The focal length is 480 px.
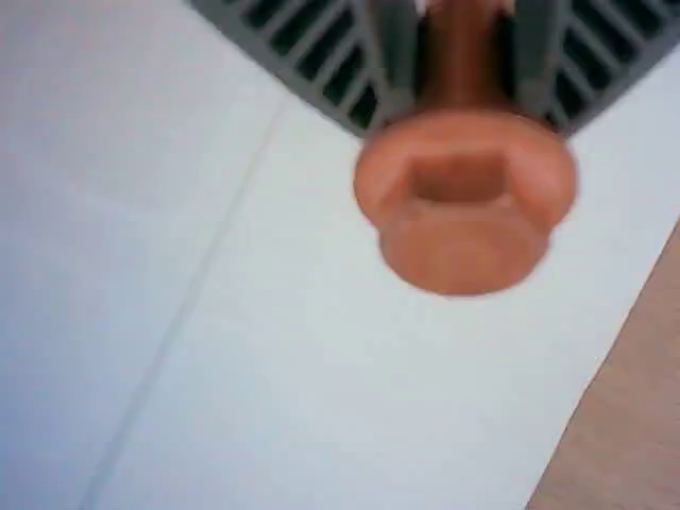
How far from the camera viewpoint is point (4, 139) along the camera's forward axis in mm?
320

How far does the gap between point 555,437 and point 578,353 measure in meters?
0.044

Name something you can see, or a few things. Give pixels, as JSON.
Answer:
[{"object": "paper", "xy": [266, 352]}]

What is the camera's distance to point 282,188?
289 mm

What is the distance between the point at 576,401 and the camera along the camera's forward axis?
246 mm

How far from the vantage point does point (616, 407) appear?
0.245 m

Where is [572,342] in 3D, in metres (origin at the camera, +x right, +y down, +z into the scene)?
(0.121, 0.046, 0.251)

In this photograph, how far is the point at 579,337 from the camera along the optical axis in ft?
0.825

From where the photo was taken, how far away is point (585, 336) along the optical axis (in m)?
0.251

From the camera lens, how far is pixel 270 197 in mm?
288

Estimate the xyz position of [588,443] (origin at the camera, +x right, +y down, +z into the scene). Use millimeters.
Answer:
(125, 95, 243)

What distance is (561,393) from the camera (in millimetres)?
247
